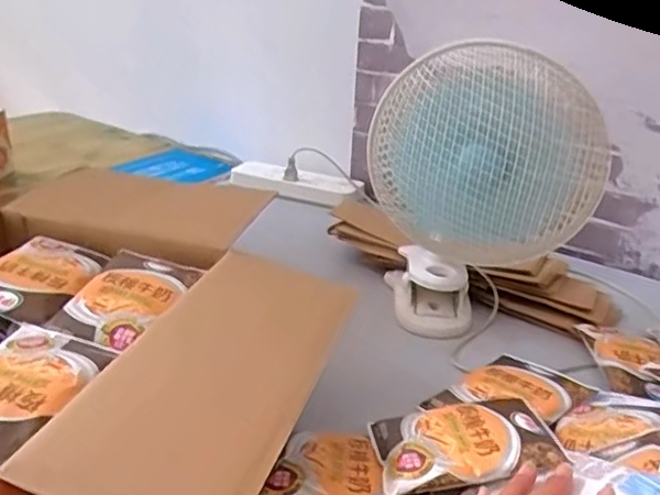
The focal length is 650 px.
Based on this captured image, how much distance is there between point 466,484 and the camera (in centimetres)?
44.7

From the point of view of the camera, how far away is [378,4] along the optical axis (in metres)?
0.93

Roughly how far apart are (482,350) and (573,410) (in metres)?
0.14

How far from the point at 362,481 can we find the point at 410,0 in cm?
69.4

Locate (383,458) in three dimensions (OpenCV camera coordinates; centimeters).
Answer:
(4.0, 15.9, 48.7)

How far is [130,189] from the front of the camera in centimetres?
74.0

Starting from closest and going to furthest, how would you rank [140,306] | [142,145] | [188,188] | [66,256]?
1. [140,306]
2. [66,256]
3. [188,188]
4. [142,145]

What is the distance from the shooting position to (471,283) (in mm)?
756

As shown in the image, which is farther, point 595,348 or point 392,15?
point 392,15

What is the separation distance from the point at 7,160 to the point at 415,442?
886 mm

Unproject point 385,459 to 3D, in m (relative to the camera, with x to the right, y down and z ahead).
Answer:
(0.041, 0.158, 0.483)

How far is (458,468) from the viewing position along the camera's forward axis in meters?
0.45

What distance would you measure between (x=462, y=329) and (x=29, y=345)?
42.9cm

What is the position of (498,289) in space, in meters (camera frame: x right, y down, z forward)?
(0.193, 0.048, 0.738)

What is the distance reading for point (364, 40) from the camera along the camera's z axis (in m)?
0.97

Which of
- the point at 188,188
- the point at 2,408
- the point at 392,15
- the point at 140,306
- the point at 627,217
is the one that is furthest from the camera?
the point at 392,15

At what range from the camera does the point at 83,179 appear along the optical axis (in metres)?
0.75

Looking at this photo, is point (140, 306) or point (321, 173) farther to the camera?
point (321, 173)

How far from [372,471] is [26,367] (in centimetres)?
25.6

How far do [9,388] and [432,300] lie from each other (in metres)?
0.45

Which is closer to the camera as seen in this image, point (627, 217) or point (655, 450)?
point (655, 450)

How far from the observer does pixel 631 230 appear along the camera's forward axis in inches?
33.60

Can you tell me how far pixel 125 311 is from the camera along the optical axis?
532mm
